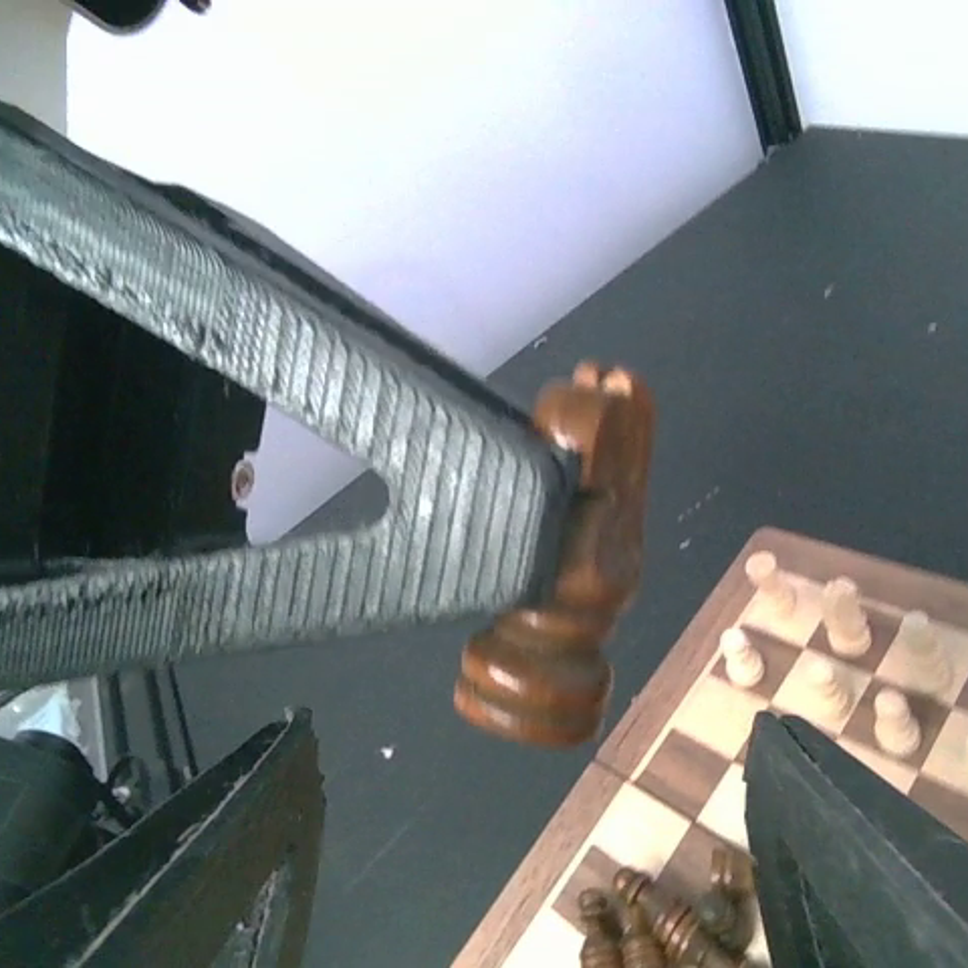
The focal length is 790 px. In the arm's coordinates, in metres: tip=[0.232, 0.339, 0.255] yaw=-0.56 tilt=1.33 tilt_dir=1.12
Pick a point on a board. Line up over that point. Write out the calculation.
Board: pixel (660, 797)
Where the gripper would land: (533, 760)
Gap right in the image ≈ -0.041 m (measured in the arm's xy plane; from this camera angle, the point appears right of the landing spot)
Gap up in the image ≈ 0.109 m (measured in the arm's xy plane; from this camera angle, the point appears below the landing spot)
Image right, in the arm's axes = (cos(yaw), sin(yaw)) = (cos(-0.56), sin(-0.56)) = (0.847, -0.531)
Image up, in the arm's axes = (-sin(yaw), cos(yaw)) = (0.531, 0.847)
Move = gap right × image right + gap up × image up = -0.041 × (0.847, -0.531) + 0.109 × (0.531, 0.847) = (0.023, 0.114) m
Target = tip + move = (0.232, 0.339) + (0.023, 0.114) = (0.255, 0.453) m
Distance to move = √(0.023² + 0.114²) = 0.116 m
Lined up before the move (within 0.02 m)? 0.116 ≥ 0.02, so no
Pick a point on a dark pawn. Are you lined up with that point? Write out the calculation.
Dark pawn: pixel (591, 898)
Where the gripper would land: (533, 760)
Gap right in the image ≈ -0.070 m (measured in the arm's xy plane; from this camera angle, the point appears right of the landing spot)
Gap up in the image ≈ 0.070 m (measured in the arm's xy plane; from this camera angle, the point appears below the landing spot)
Image right, in the arm's axes = (cos(yaw), sin(yaw)) = (cos(-0.56), sin(-0.56)) = (0.847, -0.531)
Image up, in the arm's axes = (-sin(yaw), cos(yaw)) = (0.531, 0.847)
Move = gap right × image right + gap up × image up = -0.070 × (0.847, -0.531) + 0.070 × (0.531, 0.847) = (-0.022, 0.096) m
Target = tip + move = (0.232, 0.339) + (-0.022, 0.096) = (0.210, 0.435) m
Distance to move = √((-0.022)² + 0.096²) = 0.098 m
Lined up (within 0.02 m)? 0.098 ≥ 0.02, so no
